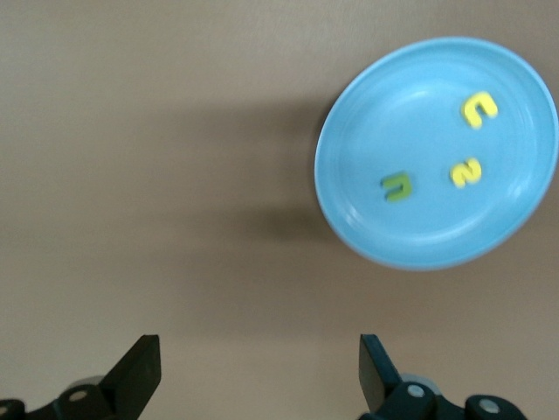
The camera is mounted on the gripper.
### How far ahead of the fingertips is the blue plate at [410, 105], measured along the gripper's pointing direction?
About 132mm along the axis.

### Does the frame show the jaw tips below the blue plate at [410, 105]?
Yes.

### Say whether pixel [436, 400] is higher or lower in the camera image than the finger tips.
Pixel [436, 400] is lower in the camera image.

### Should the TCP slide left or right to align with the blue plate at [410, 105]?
Easy: right.

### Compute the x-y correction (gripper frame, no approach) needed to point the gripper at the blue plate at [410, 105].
You'd move 118mm right and 142mm up.

